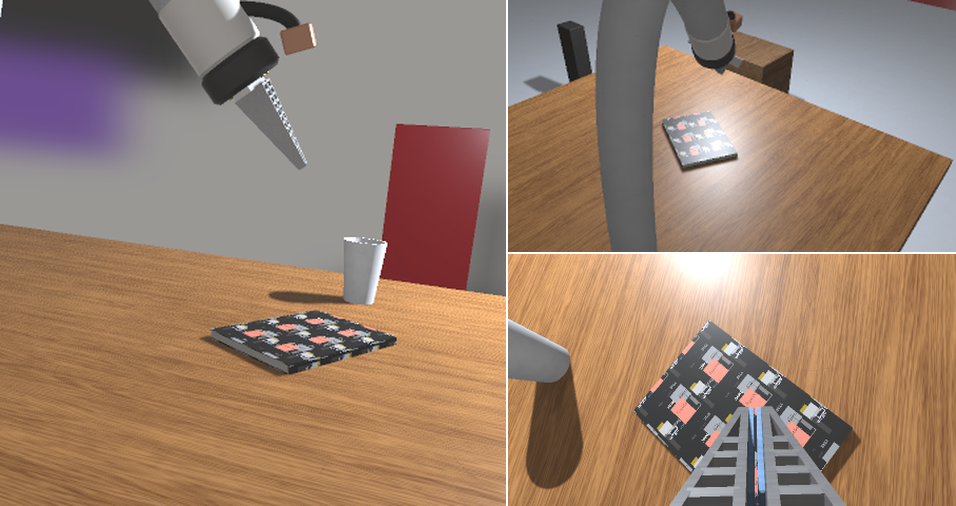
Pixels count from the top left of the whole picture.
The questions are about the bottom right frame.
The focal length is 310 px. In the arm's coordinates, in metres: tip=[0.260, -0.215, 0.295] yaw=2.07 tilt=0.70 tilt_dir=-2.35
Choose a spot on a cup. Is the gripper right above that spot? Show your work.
Cup: pixel (524, 353)
Going straight down, the gripper lands at: (806, 437)
Error right in the picture ~ -0.299 m
Error up in the picture ~ 0.097 m
Picture right, in the arm's axes = (cos(yaw), sin(yaw)) = (cos(2.07), sin(2.07)) = (-0.479, 0.878)
Picture up, in the arm's axes = (-sin(yaw), cos(yaw)) = (-0.878, -0.479)
Move = error right * picture right + error up * picture up = -0.299 * (-0.479, 0.878) + 0.097 * (-0.878, -0.479) = (0.058, -0.309) m
Goal = tip + move = (0.260, -0.215) + (0.058, -0.309) = (0.318, -0.524) m
Distance to move = sqrt(0.058**2 + (-0.309)**2) = 0.314 m
Lined up (within 0.02 m)? 0.314 >= 0.02, so no
